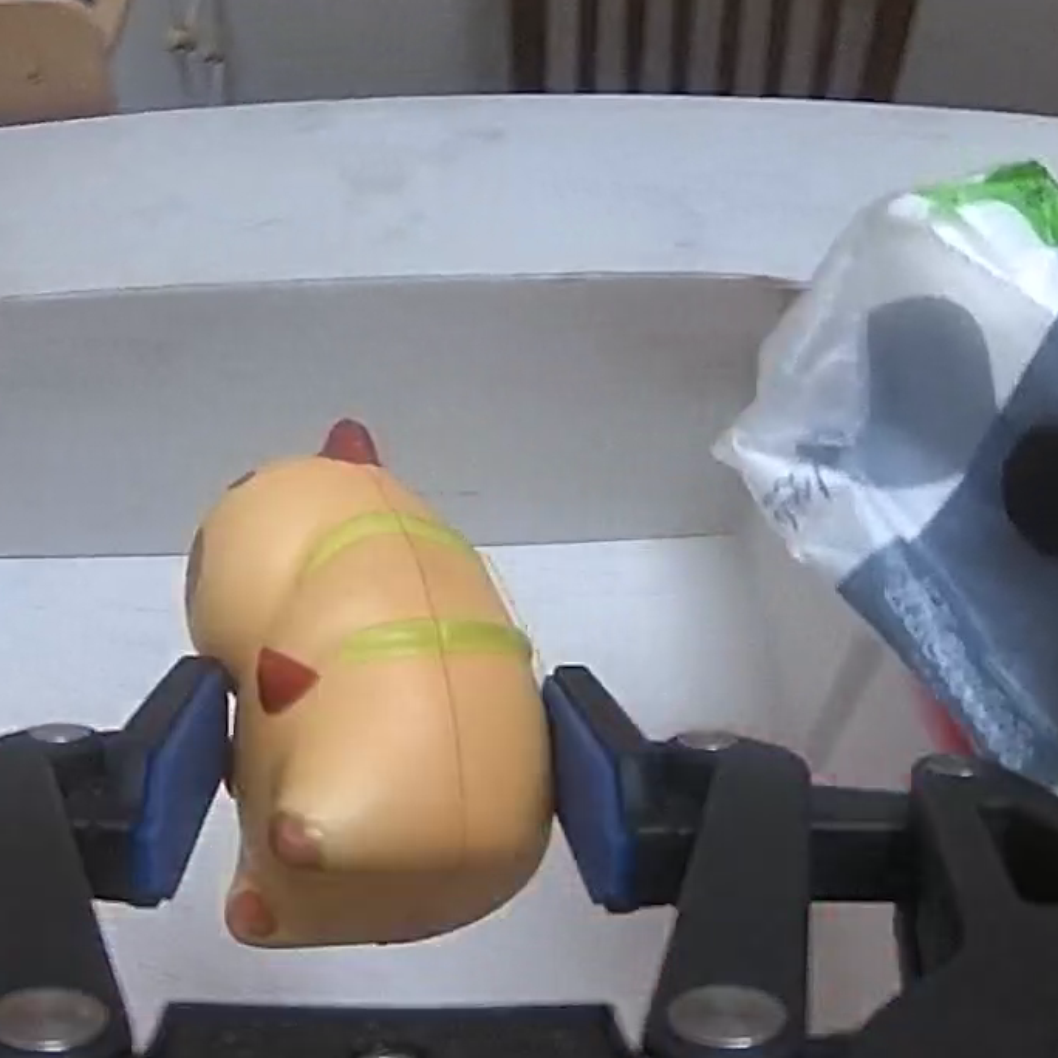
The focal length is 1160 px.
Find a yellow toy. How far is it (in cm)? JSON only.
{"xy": [395, 763], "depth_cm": 12.9}
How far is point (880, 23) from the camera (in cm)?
108.0
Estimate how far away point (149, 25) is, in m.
0.746
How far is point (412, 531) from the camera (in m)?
0.155
